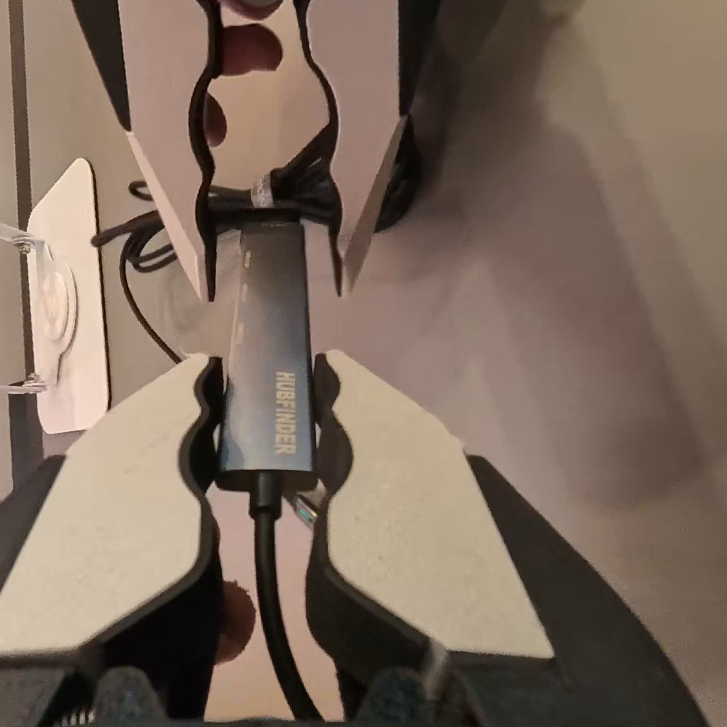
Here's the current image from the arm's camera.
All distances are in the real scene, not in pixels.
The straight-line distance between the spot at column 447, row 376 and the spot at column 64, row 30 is 19.0in.
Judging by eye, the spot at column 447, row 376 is 8.1in from the camera.
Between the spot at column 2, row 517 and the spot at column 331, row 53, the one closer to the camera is the spot at column 2, row 517.
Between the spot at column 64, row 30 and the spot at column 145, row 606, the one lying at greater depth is the spot at column 64, row 30.
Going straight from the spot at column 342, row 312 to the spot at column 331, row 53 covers 4.2in.
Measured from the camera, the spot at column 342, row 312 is 9.4in away.
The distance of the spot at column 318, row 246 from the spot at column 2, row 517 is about 7.8in.
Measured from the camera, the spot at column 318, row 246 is 9.8in away.
